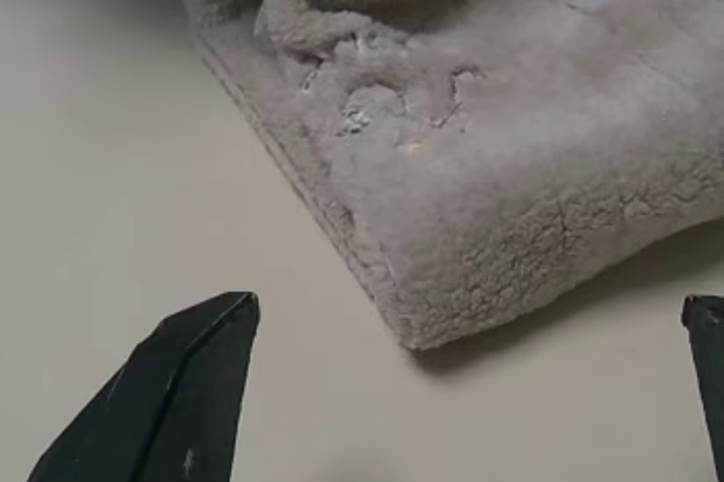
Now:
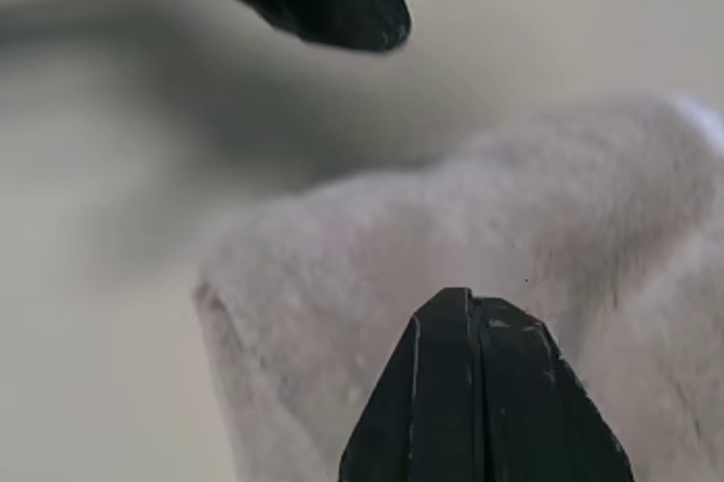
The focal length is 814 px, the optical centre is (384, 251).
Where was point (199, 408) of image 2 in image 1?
[163, 67]
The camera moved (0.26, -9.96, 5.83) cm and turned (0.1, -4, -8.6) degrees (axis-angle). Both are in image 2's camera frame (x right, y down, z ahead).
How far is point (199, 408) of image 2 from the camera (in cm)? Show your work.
Match in image 1: (163, 67)
Lens distortion: small
Corrected for the turn = (163, 67) rotated by (-0.1, 4, 8.6) degrees = (252, 45)
Parallax in y = 45 - 408 = -363 px
Pixels from centre = 45 - 251 = -206 px
Depth = (focal length * move down - pixels from centre * move ahead) / parallax = (814 * (-9.96) - (-206) * 5.83) / (-363) = (-8107.44 - (-1200.98)) / (-363) = -6906.46 / (-363) = 19.0 cm
